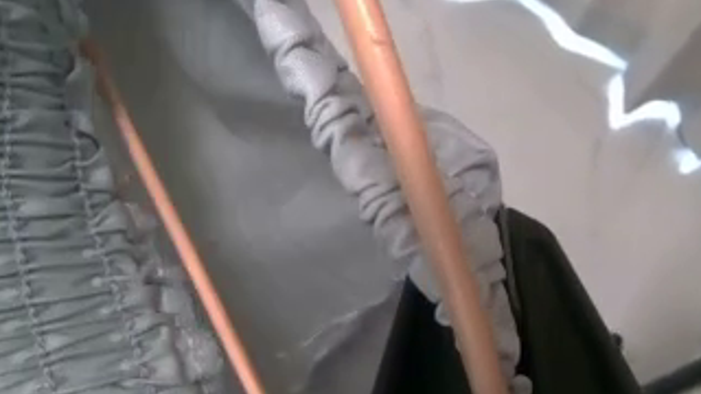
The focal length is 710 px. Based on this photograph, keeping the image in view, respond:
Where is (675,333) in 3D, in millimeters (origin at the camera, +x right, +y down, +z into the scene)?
(566, 236, 1167)

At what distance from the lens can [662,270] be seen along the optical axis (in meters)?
1.22

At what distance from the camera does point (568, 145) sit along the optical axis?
1.31 m

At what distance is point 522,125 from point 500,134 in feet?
0.19

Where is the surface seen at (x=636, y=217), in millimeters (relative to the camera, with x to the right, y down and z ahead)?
(527, 37, 1258)

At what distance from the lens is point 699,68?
1.24 m

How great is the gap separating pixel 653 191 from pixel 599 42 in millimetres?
322

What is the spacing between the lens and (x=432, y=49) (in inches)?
53.71

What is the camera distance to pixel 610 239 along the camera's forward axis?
1.23m

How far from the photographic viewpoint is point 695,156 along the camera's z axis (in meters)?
1.33

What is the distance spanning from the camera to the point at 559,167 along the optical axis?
1.28 meters

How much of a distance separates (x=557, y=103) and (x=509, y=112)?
0.10 meters

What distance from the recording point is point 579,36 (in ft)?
4.61

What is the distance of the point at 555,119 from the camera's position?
1.33m

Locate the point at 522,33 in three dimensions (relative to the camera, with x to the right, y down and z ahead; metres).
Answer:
(0.345, -0.324, 1.408)
